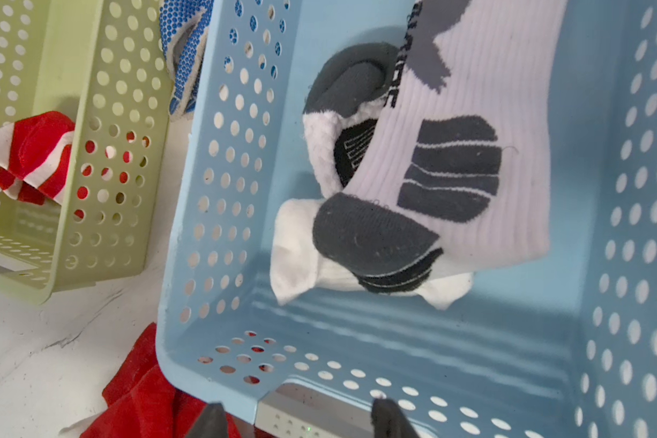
from the camera's view, the white sock at (447, 190) is, relative to the blue basket at (551, 378), on the left.
Vertical direction in the photo, the white sock at (447, 190) to the blue basket at (551, 378): down.
